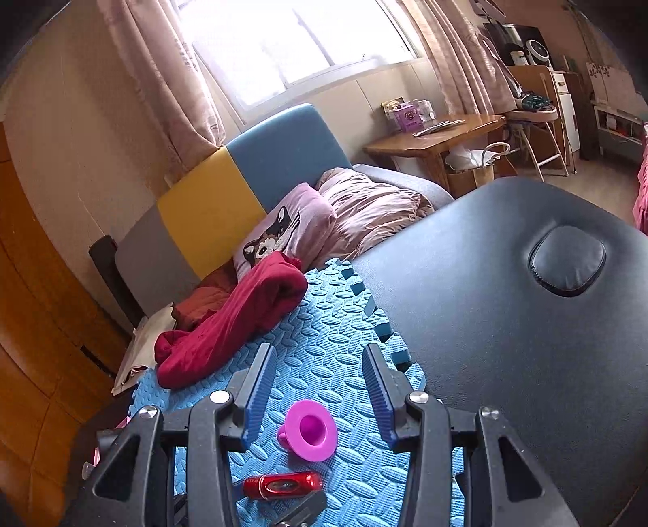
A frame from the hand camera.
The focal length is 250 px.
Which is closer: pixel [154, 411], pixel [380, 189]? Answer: Pixel [154, 411].
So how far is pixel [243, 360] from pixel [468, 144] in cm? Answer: About 109.1 cm.
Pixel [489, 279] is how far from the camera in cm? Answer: About 25.8 cm.
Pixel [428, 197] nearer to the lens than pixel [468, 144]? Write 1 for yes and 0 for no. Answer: 1
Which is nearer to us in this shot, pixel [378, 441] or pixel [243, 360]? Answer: Pixel [378, 441].
